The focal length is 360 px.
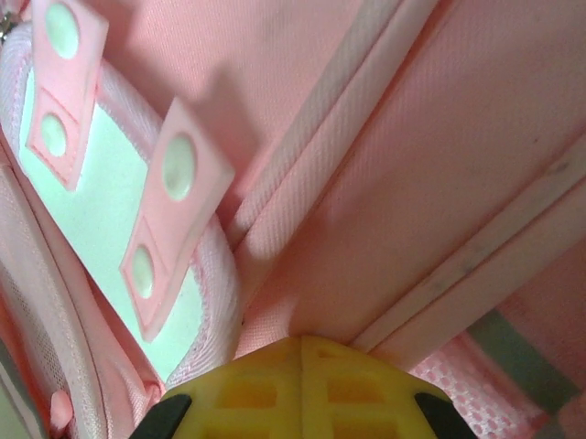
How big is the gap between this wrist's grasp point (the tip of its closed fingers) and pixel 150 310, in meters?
0.041

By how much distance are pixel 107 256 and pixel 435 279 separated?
0.091 m

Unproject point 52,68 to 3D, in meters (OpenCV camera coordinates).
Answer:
(-0.069, -0.045, 0.102)

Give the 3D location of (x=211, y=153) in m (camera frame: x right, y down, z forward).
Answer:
(-0.017, -0.015, 0.078)

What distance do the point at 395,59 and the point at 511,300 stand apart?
0.177 ft

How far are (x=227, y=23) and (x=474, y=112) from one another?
60 millimetres

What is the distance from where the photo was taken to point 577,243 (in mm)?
67

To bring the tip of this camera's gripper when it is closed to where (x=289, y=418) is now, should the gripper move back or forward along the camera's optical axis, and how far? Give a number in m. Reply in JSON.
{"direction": "back", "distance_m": 0.036}

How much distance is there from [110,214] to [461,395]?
0.103 m

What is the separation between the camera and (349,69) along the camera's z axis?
0.068 m

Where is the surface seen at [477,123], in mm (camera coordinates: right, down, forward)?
(36, -19, 70)

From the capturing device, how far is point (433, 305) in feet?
0.250

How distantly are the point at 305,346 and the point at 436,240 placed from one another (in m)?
0.037

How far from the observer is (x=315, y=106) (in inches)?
2.84

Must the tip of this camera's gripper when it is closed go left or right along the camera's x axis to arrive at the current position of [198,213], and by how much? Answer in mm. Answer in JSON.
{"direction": "left", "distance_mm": 23}

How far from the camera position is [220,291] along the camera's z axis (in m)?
0.082

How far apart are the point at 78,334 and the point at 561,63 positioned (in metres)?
0.156

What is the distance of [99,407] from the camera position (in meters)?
0.126

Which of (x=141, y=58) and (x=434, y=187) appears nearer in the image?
(x=434, y=187)

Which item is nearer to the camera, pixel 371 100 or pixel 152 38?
pixel 371 100

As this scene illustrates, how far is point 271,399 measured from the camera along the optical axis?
0.066 meters

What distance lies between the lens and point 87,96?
99 mm

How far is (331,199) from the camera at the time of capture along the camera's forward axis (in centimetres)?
8.2

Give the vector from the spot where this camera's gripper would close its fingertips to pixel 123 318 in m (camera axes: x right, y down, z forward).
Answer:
(-0.053, -0.006, 0.015)
